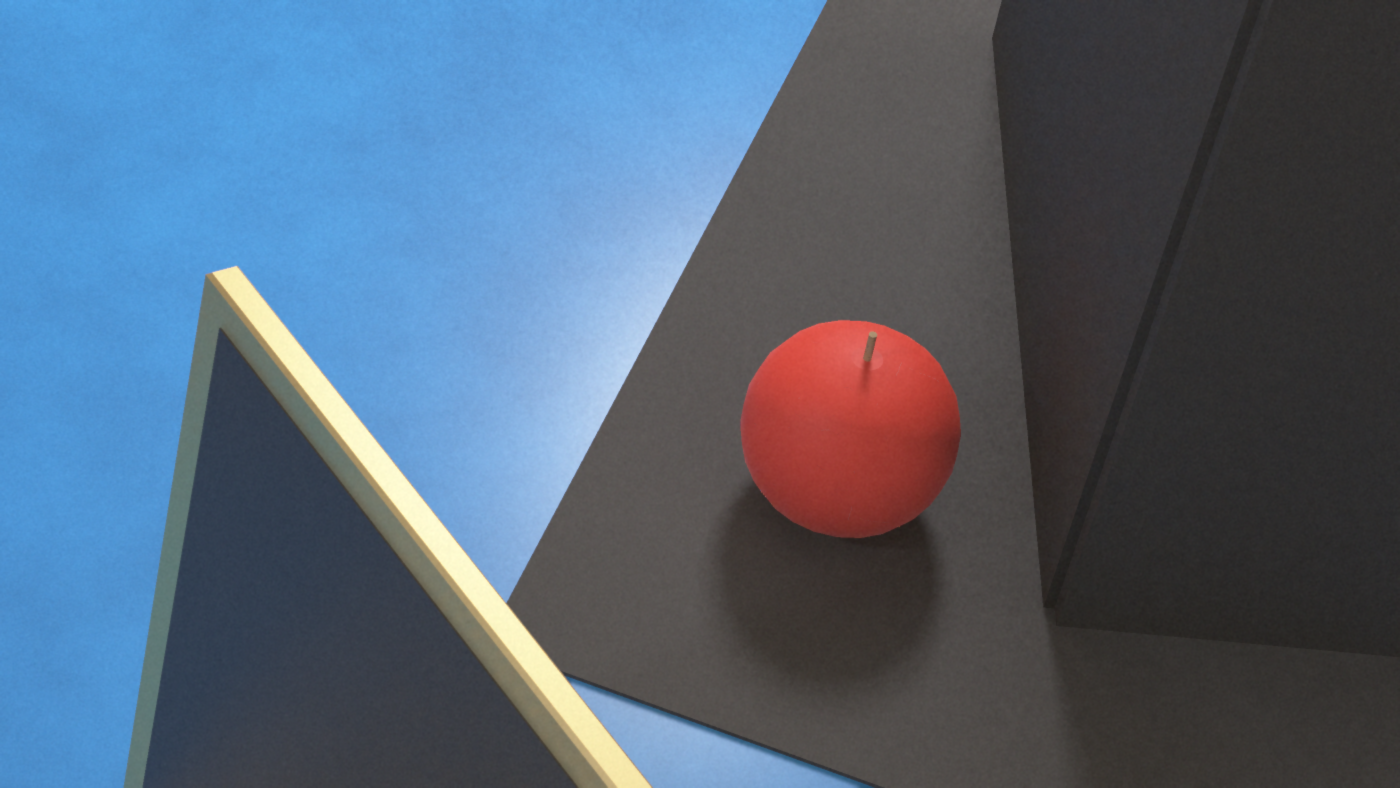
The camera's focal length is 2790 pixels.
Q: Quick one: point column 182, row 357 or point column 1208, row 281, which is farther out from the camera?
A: point column 182, row 357
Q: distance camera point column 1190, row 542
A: 32.0 in
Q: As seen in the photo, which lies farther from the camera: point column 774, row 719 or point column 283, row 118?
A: point column 283, row 118
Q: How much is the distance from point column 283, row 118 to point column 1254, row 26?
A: 15.4 in
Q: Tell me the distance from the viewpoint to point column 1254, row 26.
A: 26.8 in
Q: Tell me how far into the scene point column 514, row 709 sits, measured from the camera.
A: 21.5 in
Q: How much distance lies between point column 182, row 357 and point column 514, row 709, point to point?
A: 14.1 in
